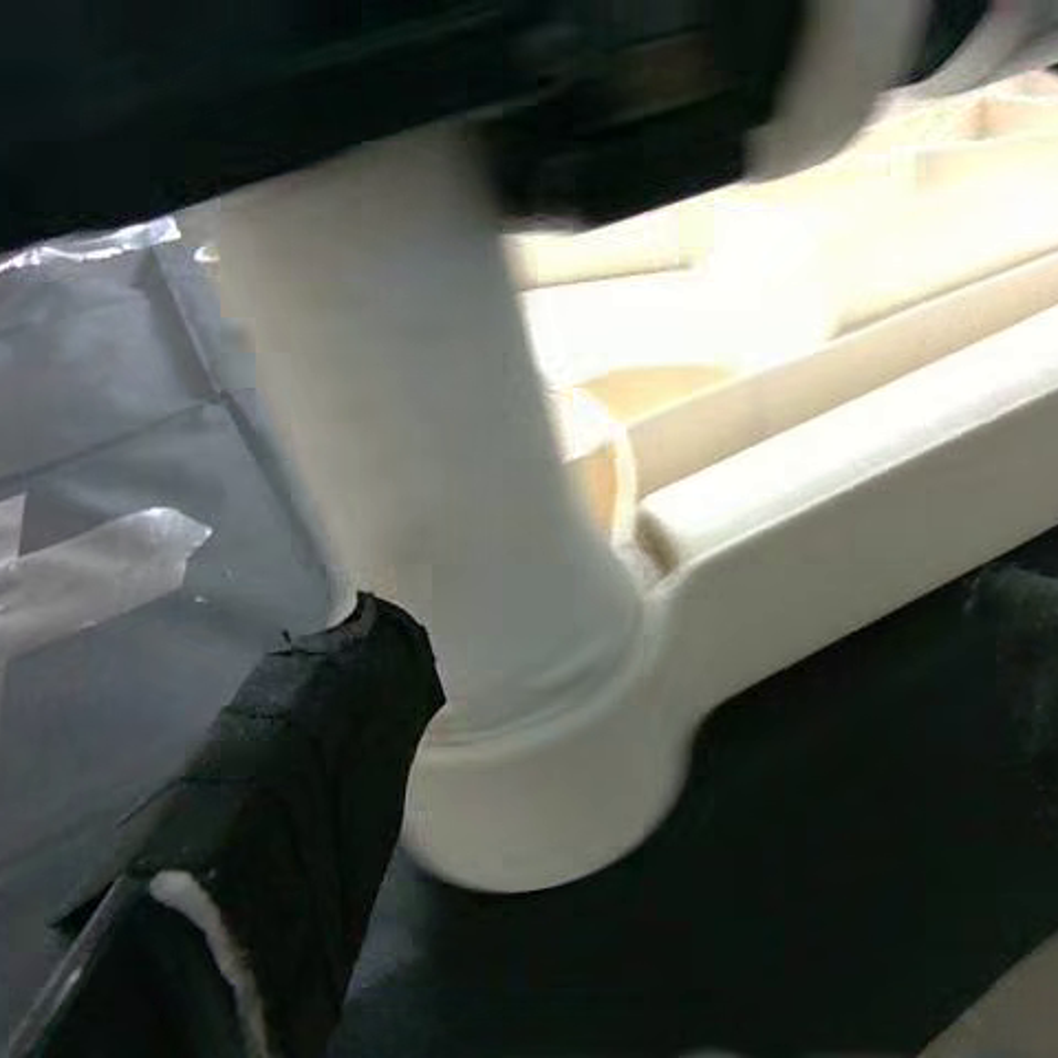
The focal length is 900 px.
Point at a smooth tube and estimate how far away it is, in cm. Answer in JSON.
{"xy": [362, 274], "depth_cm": 10.2}
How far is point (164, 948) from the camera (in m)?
0.058
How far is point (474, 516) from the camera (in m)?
0.128
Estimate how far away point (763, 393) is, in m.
0.199
